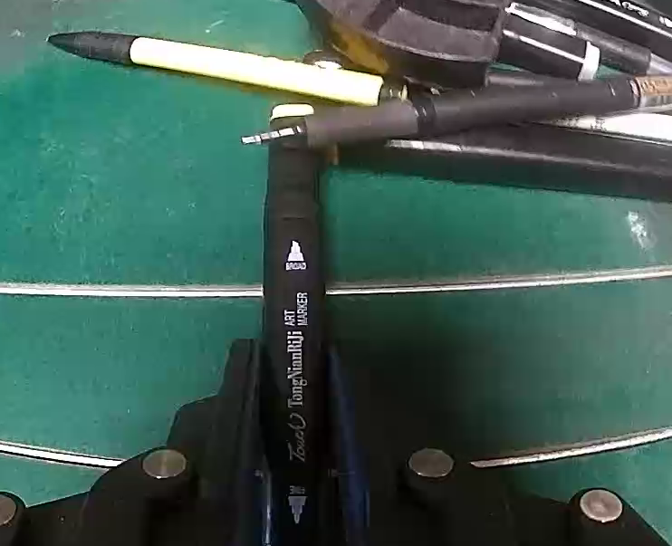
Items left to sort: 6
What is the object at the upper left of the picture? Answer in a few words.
a yellow and black pen
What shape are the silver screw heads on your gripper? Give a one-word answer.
round
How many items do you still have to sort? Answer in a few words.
6 items
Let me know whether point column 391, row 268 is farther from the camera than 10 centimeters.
Yep.
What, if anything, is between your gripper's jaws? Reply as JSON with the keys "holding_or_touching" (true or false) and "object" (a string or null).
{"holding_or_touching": true, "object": "black art marker"}
